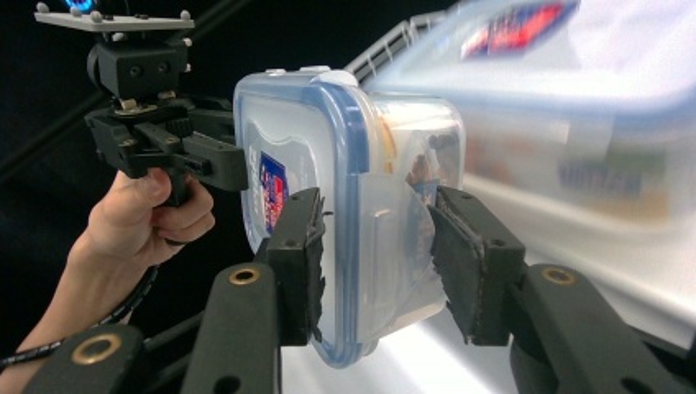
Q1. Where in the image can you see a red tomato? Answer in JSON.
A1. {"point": null}

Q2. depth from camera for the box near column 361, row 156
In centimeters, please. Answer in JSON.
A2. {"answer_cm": 9.2}

